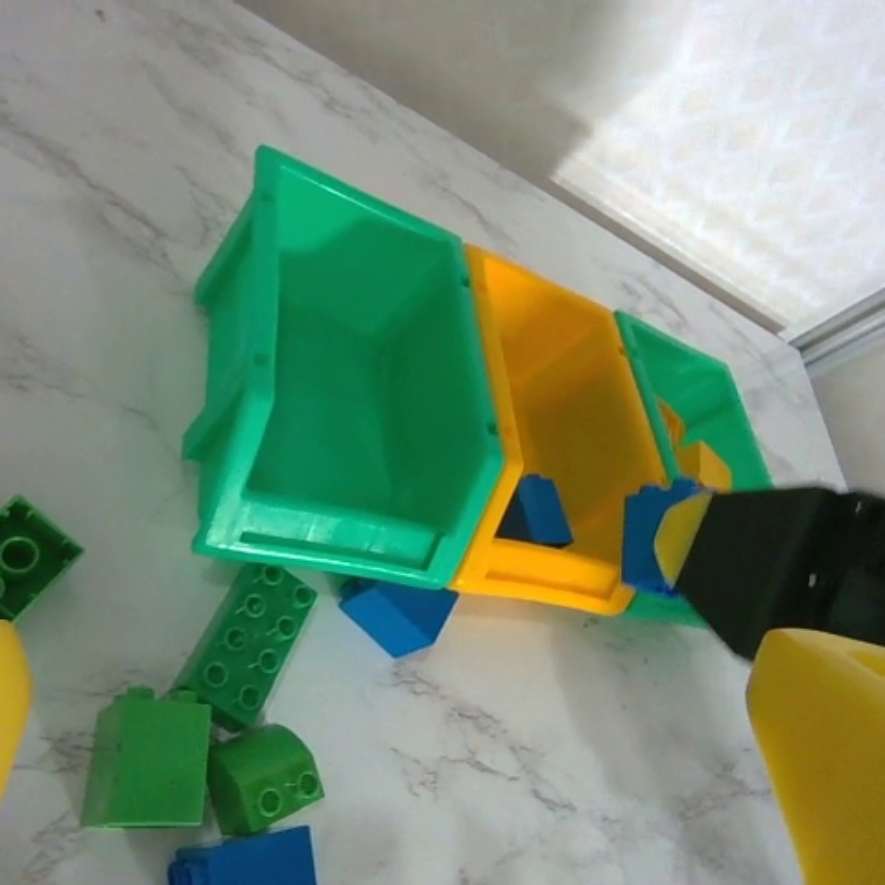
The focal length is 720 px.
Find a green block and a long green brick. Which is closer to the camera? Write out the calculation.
Green block: at (262, 775), depth: about 25.8 cm
Long green brick: at (249, 637), depth: about 28.7 cm
Depths: 25.8 < 28.7
Closer to the camera: green block
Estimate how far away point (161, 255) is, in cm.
36.9
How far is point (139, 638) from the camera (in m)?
0.28
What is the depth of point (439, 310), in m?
0.38
